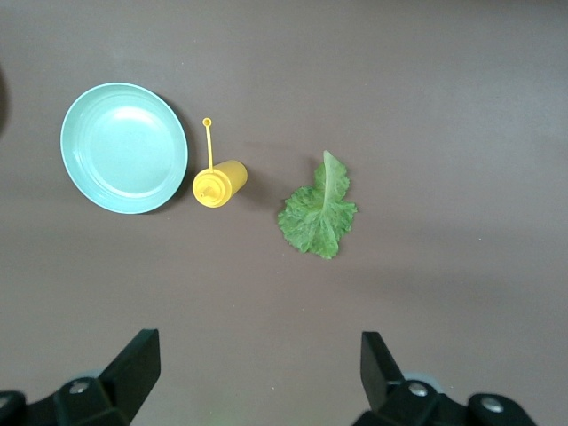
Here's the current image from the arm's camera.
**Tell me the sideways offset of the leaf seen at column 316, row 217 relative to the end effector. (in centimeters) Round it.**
Right: 6 cm.

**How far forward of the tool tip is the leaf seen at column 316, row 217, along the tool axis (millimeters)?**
Roughly 381 mm.

